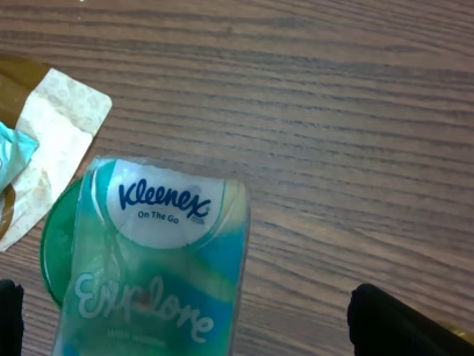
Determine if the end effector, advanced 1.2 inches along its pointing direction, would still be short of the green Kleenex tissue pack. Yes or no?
no
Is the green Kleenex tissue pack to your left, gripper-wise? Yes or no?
yes
